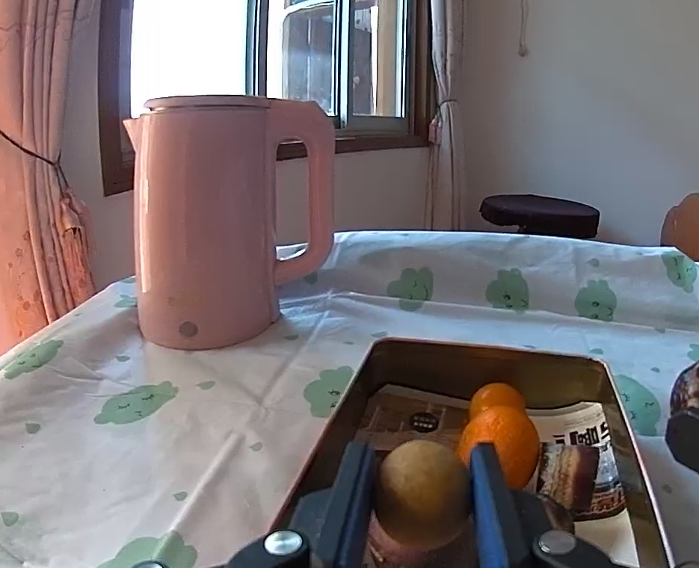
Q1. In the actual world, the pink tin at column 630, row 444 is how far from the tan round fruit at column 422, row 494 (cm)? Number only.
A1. 14

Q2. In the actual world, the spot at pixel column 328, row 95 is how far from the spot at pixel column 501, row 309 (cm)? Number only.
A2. 165

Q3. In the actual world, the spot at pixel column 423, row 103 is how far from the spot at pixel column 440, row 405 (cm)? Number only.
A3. 228

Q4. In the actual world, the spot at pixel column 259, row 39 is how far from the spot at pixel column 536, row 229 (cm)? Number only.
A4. 144

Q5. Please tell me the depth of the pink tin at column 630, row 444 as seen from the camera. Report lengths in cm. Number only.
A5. 18

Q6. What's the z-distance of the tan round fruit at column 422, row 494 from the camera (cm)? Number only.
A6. 10

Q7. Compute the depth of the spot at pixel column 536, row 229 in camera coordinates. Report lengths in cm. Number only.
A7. 198

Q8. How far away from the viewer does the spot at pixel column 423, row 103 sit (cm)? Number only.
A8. 229

